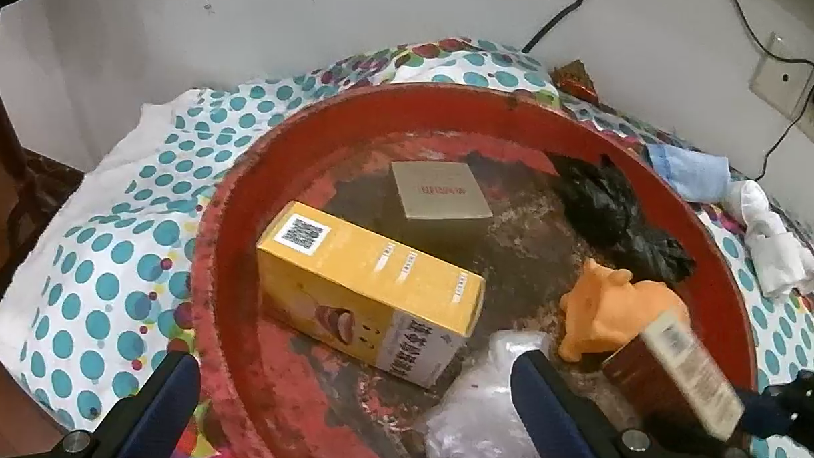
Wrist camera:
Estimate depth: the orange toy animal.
6 inches

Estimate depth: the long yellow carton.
6 inches

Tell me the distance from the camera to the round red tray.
6 inches

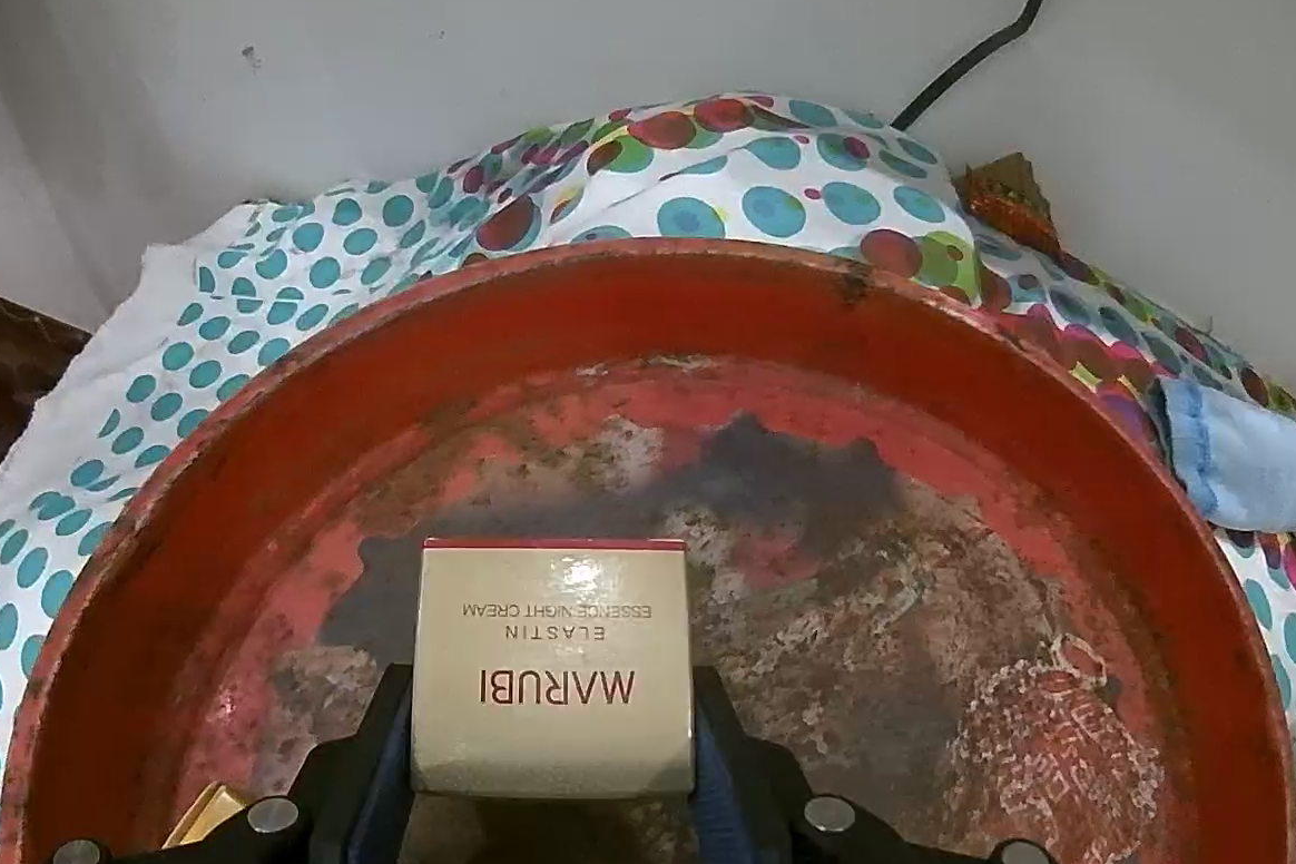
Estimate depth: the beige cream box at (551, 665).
4 inches

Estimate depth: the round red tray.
7 inches

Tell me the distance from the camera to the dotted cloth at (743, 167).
9 inches

